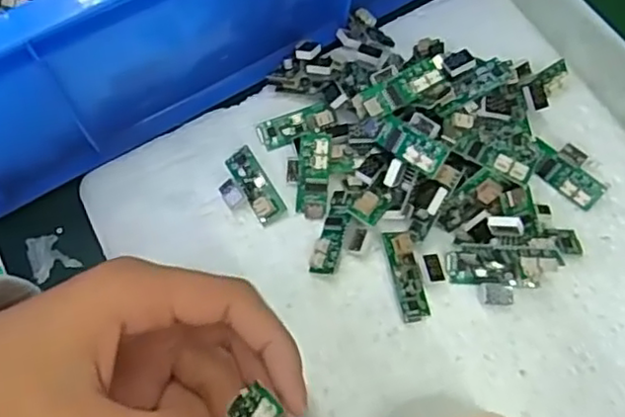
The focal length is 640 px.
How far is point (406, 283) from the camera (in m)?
0.281
